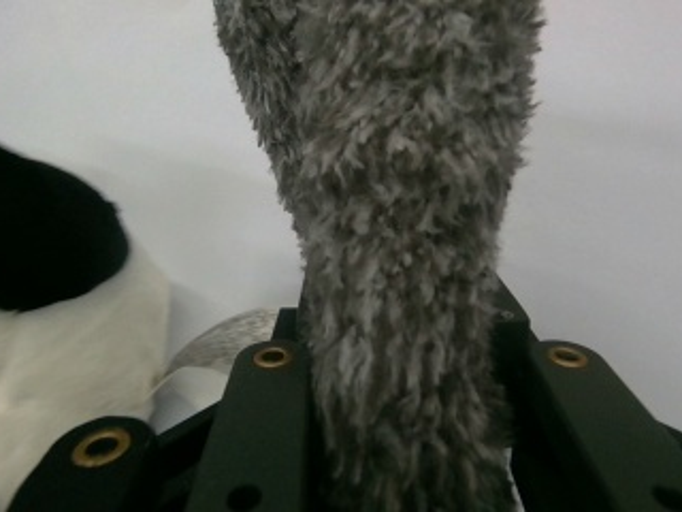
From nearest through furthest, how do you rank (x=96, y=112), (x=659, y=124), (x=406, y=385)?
(x=406, y=385) → (x=659, y=124) → (x=96, y=112)

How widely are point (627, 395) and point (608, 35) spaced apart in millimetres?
219

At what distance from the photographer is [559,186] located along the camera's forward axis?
0.637 feet

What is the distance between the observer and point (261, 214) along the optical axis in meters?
0.232

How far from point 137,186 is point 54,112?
4.41 inches

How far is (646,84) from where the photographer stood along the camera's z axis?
0.202m

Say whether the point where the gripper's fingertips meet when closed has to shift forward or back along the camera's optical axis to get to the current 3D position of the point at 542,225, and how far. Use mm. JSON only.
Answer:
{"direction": "forward", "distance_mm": 77}

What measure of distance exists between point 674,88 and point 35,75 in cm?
40.2

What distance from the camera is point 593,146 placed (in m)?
0.197

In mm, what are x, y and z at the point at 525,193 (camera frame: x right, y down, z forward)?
(80, -27, 197)

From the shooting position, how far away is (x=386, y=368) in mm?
60

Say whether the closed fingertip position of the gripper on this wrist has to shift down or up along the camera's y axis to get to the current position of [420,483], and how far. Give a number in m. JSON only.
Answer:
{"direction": "down", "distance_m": 0.024}

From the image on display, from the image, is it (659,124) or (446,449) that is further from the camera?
(659,124)

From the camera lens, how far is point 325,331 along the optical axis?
2.53 inches

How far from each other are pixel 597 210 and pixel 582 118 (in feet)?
0.154

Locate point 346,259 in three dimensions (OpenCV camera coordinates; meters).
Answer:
(0.001, 0.000, 0.061)

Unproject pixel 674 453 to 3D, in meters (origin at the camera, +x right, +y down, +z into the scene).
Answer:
(0.039, 0.023, 0.053)

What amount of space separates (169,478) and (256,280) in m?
0.156

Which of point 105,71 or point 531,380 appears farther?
point 105,71

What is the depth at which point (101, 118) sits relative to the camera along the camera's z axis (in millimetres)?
301

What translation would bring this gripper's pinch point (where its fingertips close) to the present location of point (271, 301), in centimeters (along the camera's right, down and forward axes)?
(-4.3, 1.4, 9.8)

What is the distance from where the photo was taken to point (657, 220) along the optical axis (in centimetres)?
17.7

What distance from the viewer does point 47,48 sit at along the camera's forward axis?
355 millimetres

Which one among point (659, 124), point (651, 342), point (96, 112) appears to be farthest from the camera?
point (96, 112)

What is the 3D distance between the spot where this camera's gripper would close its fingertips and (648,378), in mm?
111

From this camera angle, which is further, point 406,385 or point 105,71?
point 105,71

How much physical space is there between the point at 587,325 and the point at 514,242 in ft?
0.140
